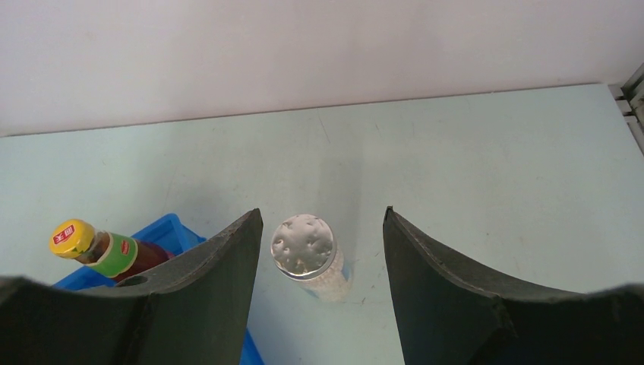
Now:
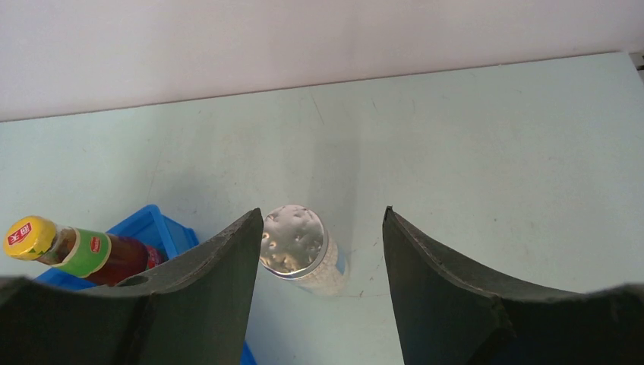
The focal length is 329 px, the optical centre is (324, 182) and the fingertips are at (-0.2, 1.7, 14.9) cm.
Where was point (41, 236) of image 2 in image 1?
[83, 237]
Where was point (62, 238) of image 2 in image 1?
[98, 240]
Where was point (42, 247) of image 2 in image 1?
[82, 247]
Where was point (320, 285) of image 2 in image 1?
[327, 289]
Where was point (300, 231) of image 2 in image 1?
[312, 237]
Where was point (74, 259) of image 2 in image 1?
[106, 260]
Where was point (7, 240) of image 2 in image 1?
[53, 240]
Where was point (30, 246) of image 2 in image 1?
[73, 246]
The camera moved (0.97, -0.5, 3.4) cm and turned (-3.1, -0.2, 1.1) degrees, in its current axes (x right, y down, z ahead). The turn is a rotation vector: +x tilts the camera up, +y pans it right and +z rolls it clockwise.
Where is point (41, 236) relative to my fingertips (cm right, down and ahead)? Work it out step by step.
In image 1: (83, 237)
Lens distortion: small
Corrected for the turn = (83, 237) rotated by (3.1, 0.2, -1.1) degrees = (88, 223)
Shift in x = 88 - 41 = 47 px
Pixels from centre = 88 - 324 = -236 px
Depth = (focal length * move right - pixels from centre * move ahead) / shift = (329 * 0.97 - (-236) * 3.4) / 47 = (319.13 - (-802.4)) / 47 = 1121.53 / 47 = 23.9 cm
Right of the camera: about -20.9 cm
Down from the camera: about 3.9 cm
Offset = (right, down, depth) - fingertips = (-20.9, 3.9, 23.9) - (-0.2, 1.7, 14.9) = (-20.7, 2.2, 9.0) cm
Between the fingers? no
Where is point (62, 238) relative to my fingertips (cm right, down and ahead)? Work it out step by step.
In image 1: (98, 240)
Lens distortion: small
Corrected for the turn = (98, 240) rotated by (3.1, 0.2, -1.1) degrees = (103, 226)
Shift in x = 103 - 62 = 41 px
Pixels from centre = 103 - 324 = -221 px
Depth = (focal length * move right - pixels from centre * move ahead) / shift = (329 * 0.97 - (-221) * 3.4) / 41 = (319.13 - (-751.4)) / 41 = 1070.53 / 41 = 26.1 cm
Right of the camera: about -21.1 cm
Down from the camera: about 4.5 cm
Offset = (right, down, depth) - fingertips = (-21.1, 4.5, 26.1) - (-0.2, 1.7, 14.9) = (-20.9, 2.8, 11.2) cm
Between the fingers? no
